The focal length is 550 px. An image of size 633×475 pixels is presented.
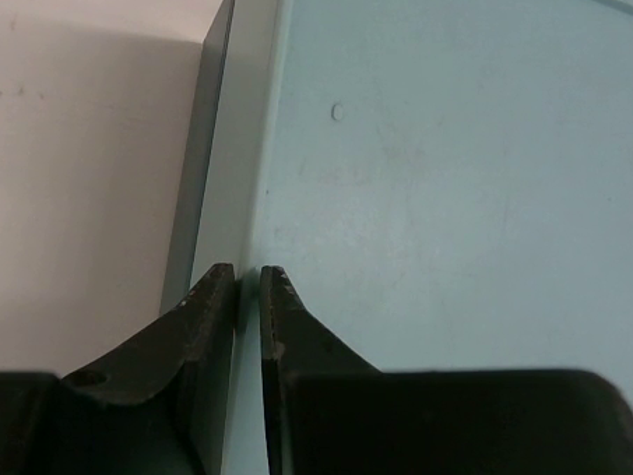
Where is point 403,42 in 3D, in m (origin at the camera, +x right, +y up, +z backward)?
(0.028, 0.063, -0.176)

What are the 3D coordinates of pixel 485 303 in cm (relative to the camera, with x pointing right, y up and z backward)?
(5.4, -2.1, -18.1)

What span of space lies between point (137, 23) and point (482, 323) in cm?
24.9

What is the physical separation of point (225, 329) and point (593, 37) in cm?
17.7

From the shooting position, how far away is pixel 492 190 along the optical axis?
0.185 meters

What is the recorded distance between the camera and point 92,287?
0.285m

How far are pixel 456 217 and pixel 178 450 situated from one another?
0.438 feet

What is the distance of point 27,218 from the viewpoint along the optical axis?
27.5 cm

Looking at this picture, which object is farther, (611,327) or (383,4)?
(611,327)

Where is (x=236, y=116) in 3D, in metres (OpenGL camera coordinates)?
(-0.027, 0.041, -0.185)

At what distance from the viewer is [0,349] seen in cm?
26.7

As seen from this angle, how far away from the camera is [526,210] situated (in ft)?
0.623

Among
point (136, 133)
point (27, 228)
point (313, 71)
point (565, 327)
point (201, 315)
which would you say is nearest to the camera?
point (201, 315)

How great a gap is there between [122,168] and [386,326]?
192 mm

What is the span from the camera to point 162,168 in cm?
30.3

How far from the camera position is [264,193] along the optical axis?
0.149 meters

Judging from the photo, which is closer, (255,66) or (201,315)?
(201,315)

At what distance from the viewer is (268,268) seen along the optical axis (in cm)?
14.0

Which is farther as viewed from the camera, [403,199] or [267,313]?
[403,199]

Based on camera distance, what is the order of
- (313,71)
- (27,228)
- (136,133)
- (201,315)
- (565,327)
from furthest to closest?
1. (136,133)
2. (27,228)
3. (565,327)
4. (313,71)
5. (201,315)

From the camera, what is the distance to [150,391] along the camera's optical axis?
0.065 meters
